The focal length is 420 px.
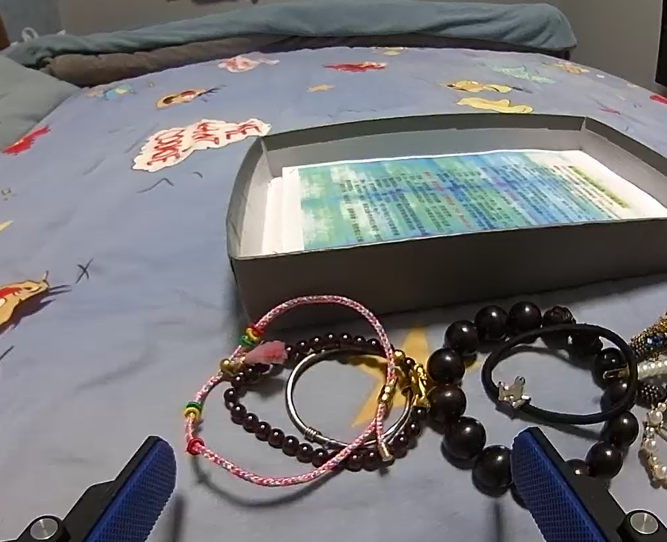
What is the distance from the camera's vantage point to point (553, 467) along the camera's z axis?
0.078m

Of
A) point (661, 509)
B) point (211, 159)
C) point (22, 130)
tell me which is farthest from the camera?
point (22, 130)

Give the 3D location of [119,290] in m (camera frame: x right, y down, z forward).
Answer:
(-0.118, 0.008, 0.210)

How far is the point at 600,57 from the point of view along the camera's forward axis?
170.0 centimetres

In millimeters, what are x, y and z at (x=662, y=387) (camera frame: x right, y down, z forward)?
(136, 44, 129)

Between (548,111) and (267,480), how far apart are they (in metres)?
0.551

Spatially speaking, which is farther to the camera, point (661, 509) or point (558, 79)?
point (558, 79)

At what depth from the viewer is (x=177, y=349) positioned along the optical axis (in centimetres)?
16.9

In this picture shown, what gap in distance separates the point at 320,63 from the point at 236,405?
854 millimetres

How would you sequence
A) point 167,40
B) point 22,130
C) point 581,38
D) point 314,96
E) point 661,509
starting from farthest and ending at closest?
1. point 581,38
2. point 167,40
3. point 22,130
4. point 314,96
5. point 661,509

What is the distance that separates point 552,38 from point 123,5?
82.86 inches

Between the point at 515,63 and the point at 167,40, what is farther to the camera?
the point at 167,40

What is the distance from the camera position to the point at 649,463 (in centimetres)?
11.4

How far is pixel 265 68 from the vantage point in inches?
32.79

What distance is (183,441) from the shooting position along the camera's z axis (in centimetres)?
13.4

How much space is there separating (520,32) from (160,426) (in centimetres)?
139.3

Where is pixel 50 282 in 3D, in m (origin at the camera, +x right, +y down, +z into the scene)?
(-0.187, 0.002, 0.232)

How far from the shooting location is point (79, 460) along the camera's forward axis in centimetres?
12.1

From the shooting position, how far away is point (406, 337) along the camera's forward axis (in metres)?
0.166

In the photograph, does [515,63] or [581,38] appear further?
[581,38]

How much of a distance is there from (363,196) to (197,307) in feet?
0.443

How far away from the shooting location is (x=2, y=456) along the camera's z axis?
117mm

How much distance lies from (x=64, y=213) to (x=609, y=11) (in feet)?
8.025
